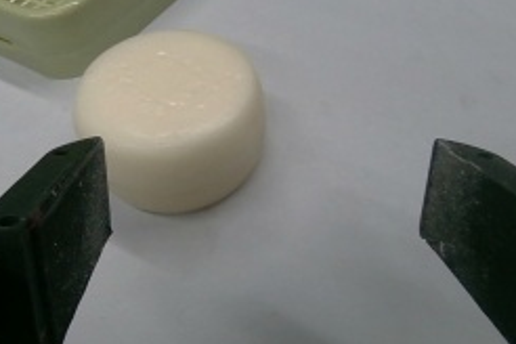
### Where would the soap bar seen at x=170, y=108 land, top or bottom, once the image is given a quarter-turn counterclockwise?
Bottom

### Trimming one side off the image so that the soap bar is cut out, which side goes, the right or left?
Left

